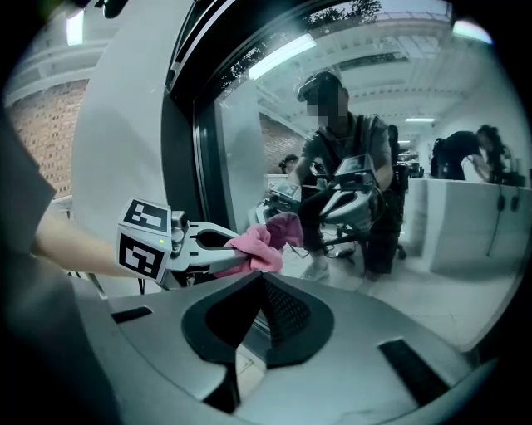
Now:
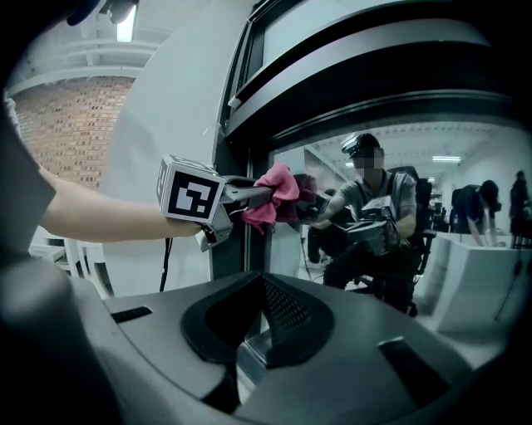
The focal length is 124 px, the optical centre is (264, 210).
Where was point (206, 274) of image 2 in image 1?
hidden
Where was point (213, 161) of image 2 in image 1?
[161, 114]
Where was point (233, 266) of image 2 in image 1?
[191, 207]
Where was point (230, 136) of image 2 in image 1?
[174, 90]
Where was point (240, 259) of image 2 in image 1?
[197, 199]
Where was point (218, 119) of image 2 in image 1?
[165, 82]
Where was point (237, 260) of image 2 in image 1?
[194, 200]
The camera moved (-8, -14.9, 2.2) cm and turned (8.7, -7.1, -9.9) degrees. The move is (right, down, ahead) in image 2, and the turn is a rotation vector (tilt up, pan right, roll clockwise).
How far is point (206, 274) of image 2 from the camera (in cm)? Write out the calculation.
Match in image 1: hidden, so can't triangulate
Depth by eye: about 28.9 cm
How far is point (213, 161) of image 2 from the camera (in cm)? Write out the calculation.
Match in image 1: (161, 114)
Lens distortion: too large to triangulate
Depth by eye: about 28.7 cm
